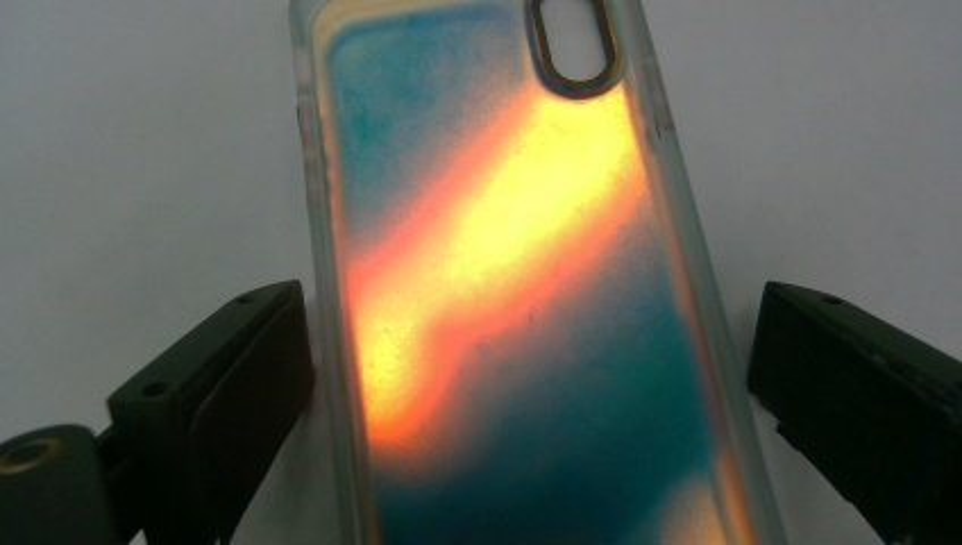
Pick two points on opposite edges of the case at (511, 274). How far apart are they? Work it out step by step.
Actual size ≈ 7.1 cm
Edge pixels: (321, 291), (708, 257)
Apparent size = sqrt((708 - 321)^2 + (291 - 257)^2) = 388 px
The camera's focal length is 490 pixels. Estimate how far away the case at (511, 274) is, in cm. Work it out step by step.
Distance = focal length * actual size / apparent size = 490 * 7.1 / 388 = 9.0 cm
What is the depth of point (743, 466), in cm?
8.5
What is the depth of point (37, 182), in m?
0.10
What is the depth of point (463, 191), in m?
0.09
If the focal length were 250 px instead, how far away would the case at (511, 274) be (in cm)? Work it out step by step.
Distance = focal length * actual size / apparent size = 250 * 7.1 / 388 = 4.6 cm
